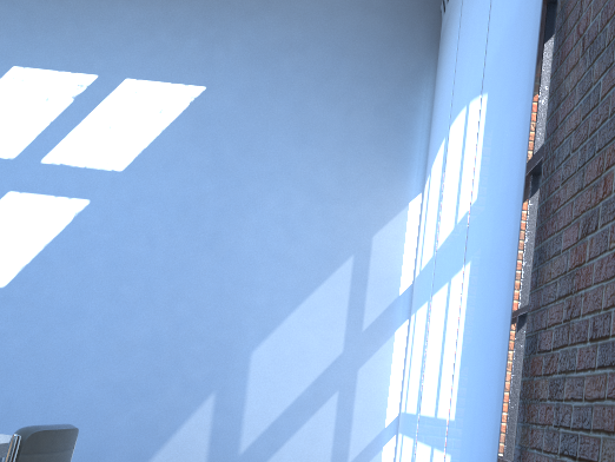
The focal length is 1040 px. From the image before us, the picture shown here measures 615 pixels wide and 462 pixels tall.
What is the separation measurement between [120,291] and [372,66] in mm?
2260

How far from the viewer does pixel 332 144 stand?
7034 mm

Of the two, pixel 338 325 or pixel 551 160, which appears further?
pixel 338 325

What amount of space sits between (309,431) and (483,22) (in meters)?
3.16

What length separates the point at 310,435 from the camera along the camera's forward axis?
6725mm

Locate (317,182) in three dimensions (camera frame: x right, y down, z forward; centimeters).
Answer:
(7, -32, 699)

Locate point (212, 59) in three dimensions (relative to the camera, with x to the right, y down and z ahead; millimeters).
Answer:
(-640, -1150, 7138)

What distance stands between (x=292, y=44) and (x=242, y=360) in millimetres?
2153

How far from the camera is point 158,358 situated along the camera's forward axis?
682 cm

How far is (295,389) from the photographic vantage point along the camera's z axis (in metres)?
6.78

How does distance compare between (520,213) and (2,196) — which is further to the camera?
(2,196)

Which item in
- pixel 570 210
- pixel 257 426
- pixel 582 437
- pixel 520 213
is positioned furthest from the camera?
pixel 257 426

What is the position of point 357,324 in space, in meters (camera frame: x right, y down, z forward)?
(0.33, 0.62, 6.84)

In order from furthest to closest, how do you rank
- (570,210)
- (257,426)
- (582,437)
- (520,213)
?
(257,426) → (520,213) → (570,210) → (582,437)

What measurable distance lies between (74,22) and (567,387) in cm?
547

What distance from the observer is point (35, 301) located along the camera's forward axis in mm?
6891

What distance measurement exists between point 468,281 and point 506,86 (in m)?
0.79

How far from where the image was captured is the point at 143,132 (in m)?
7.06

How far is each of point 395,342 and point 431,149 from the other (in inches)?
50.1

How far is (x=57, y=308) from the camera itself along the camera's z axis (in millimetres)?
6883

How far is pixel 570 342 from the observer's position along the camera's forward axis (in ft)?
8.32

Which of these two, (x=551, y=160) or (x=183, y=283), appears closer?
(x=551, y=160)

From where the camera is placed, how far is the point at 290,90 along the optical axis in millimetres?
7097
